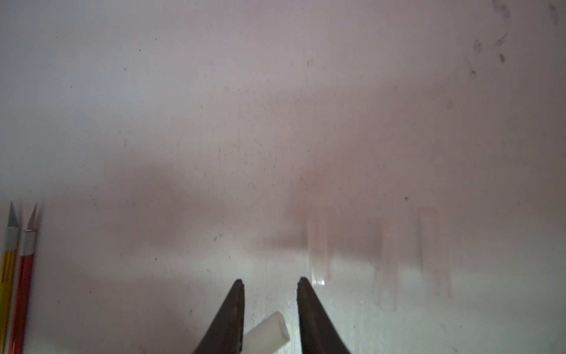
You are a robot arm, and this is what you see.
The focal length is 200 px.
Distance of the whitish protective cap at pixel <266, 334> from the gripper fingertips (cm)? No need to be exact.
about 7 cm

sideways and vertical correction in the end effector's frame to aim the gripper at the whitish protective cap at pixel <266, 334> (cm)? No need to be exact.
1 cm left, then 7 cm down

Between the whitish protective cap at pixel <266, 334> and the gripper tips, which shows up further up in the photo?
the gripper tips

